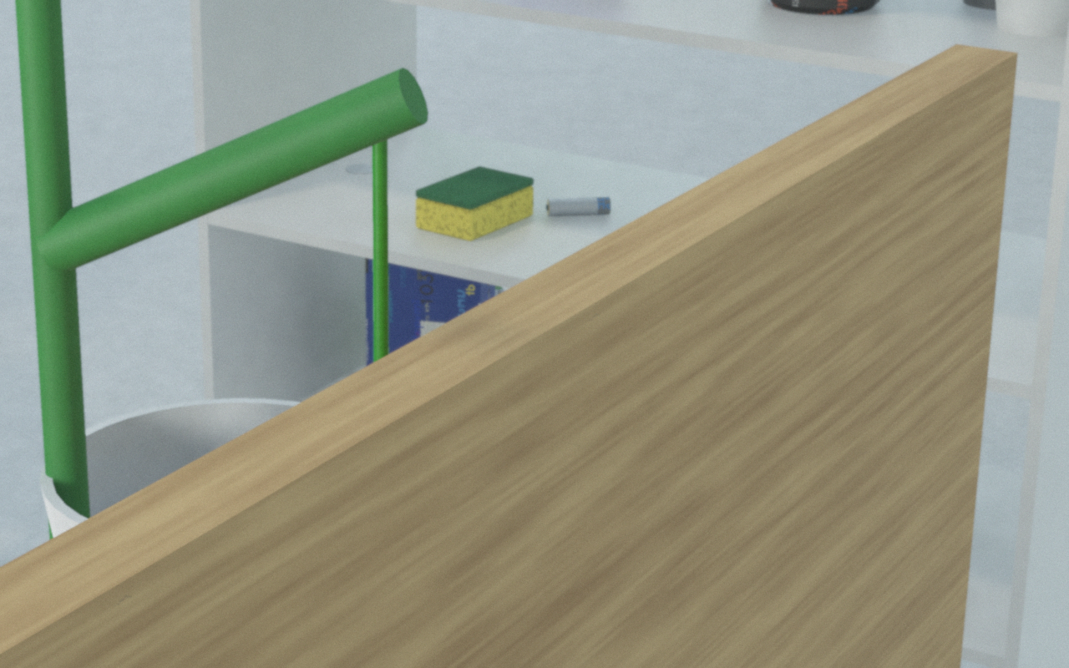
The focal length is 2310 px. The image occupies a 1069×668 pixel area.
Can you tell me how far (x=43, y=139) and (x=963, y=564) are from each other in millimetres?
363

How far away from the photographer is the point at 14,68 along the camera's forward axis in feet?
15.47

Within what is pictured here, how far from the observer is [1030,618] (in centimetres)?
159.0

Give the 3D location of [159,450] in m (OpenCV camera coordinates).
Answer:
(-0.100, 0.031, 0.618)

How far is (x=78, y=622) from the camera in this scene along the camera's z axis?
360 millimetres

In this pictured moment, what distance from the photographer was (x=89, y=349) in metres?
3.25

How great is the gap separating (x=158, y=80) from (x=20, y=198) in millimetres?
804

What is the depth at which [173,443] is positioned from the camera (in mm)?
619

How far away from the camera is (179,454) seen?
62.1 centimetres

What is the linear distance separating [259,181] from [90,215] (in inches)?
1.73

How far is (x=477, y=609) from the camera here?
0.47 meters

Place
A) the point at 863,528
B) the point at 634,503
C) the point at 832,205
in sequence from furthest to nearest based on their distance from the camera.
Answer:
the point at 863,528 → the point at 832,205 → the point at 634,503

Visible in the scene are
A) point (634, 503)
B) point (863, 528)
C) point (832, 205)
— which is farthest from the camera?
point (863, 528)

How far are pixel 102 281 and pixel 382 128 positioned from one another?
3.05 m

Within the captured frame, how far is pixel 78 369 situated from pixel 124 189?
0.05 metres

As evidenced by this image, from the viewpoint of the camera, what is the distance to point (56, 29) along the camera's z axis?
0.54 m

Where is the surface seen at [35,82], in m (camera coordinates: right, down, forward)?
(-0.116, -0.059, 0.537)

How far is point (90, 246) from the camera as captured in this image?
548 mm

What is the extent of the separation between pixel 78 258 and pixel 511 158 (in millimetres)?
1450

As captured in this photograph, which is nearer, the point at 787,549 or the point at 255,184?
the point at 255,184

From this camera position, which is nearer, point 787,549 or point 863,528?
point 787,549

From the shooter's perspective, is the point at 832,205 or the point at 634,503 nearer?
the point at 634,503

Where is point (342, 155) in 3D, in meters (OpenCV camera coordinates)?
(-0.044, -0.041, 0.530)
